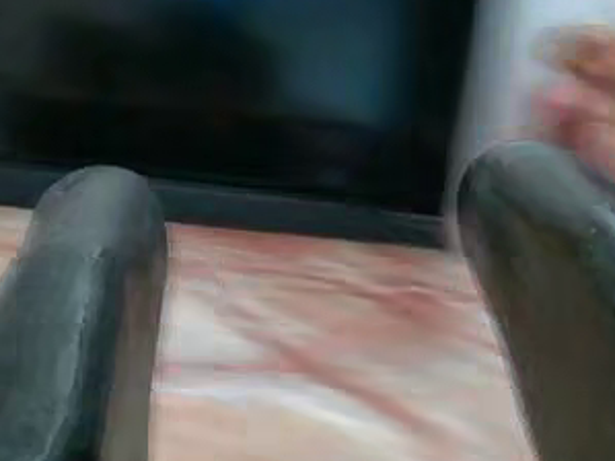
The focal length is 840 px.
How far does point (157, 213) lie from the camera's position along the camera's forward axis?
9.4 cm

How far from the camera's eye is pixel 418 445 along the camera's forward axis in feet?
1.570

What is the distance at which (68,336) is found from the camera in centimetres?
6.2

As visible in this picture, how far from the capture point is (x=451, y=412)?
1.723 feet

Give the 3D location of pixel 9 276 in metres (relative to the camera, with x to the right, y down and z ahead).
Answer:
(-0.026, 0.004, 0.071)

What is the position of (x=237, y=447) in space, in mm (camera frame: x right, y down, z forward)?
(-38, 115, 446)

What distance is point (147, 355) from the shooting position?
0.075m

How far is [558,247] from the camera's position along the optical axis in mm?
80

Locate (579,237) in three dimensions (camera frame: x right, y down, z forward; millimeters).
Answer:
(24, 1, 78)

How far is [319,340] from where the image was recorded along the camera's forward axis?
61.5cm

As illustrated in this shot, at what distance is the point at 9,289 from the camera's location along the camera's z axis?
0.068 meters

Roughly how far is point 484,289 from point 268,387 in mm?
431

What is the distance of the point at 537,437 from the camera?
91 millimetres
